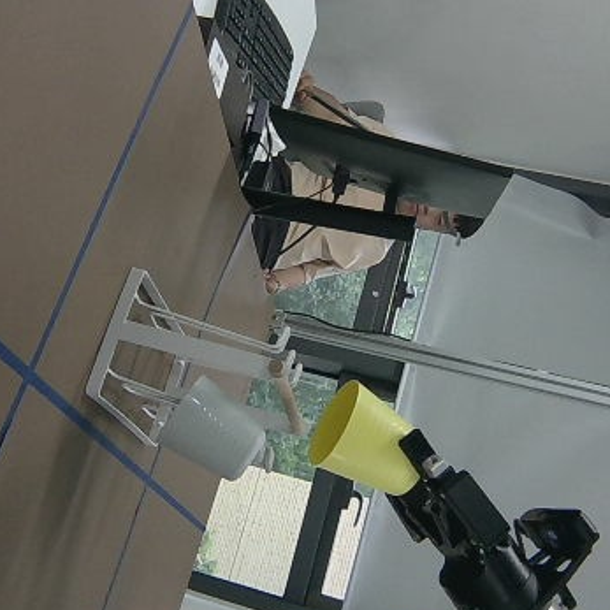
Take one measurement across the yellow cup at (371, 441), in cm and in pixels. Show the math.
Physical size ≈ 7.2 cm
Edge pixels: (356, 480), (386, 404)
Size in the image = √((386 − 356)² + (480 − 404)²) = 82 px
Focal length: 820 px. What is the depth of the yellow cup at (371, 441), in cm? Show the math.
Distance = focal length × physical size ÷ size in the image = 820 × 7.2 ÷ 82 = 72.0 cm
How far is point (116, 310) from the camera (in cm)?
77.5
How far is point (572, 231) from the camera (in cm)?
301.8
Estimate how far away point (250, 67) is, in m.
1.328
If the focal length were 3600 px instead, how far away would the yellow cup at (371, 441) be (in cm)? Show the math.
Distance = focal length × physical size ÷ size in the image = 3600 × 7.2 ÷ 82 = 316.1 cm
